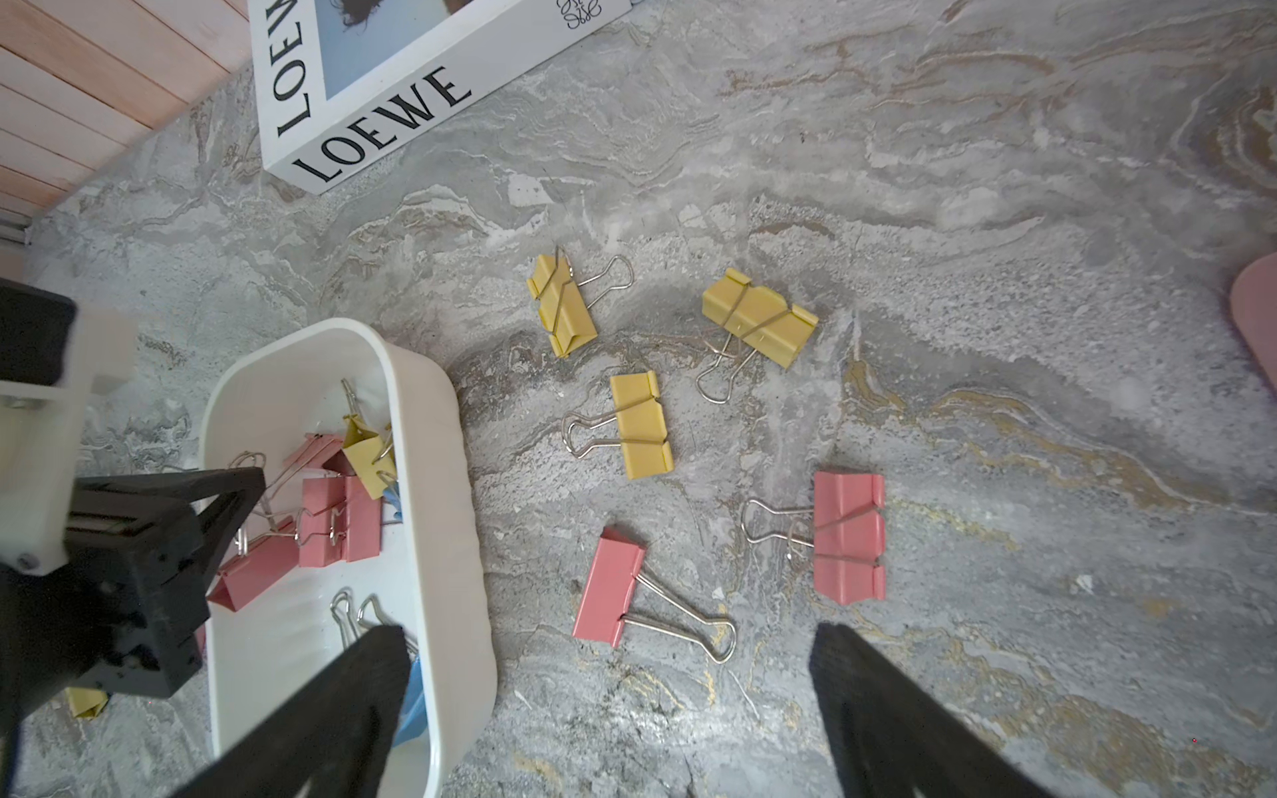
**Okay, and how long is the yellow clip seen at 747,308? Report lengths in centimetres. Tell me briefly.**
The longest side of the yellow clip seen at 747,308 is approximately 5.1 cm.

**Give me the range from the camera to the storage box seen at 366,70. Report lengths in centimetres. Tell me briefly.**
The estimated depth of the storage box seen at 366,70 from the camera is 29.1 cm.

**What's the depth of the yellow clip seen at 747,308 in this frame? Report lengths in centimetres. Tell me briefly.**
The estimated depth of the yellow clip seen at 747,308 from the camera is 21.5 cm.

